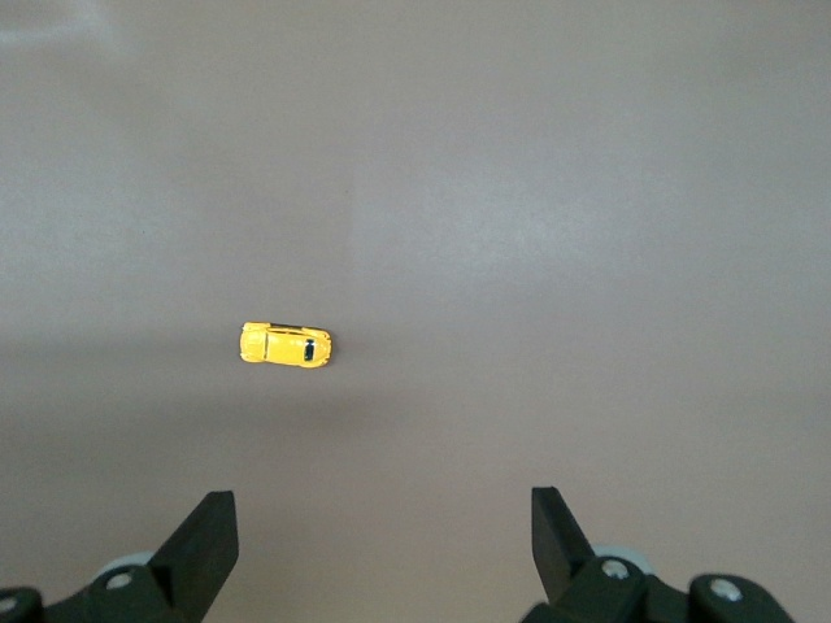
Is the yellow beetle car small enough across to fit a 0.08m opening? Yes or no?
Yes.

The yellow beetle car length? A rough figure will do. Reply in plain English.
At its longest, the yellow beetle car measures roughly 0.11m.

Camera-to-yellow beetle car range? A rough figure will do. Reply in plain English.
The yellow beetle car has a depth from the camera of 0.57m.

